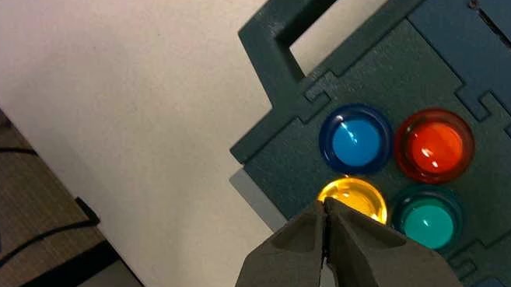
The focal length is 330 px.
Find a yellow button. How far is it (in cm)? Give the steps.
Position in the image: (354, 191)
Endpoints: (327, 185), (386, 207)
Size in pixels = sqrt((386 - 327)^2 + (207 - 185)^2) = 63 px
Actual size ≈ 2.8 cm
Depth = focal length * actual size / size in pixels = 330 * 2.8 / 63 = 14.7 cm
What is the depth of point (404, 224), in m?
0.14
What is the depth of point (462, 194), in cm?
14.5
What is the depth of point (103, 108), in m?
0.27
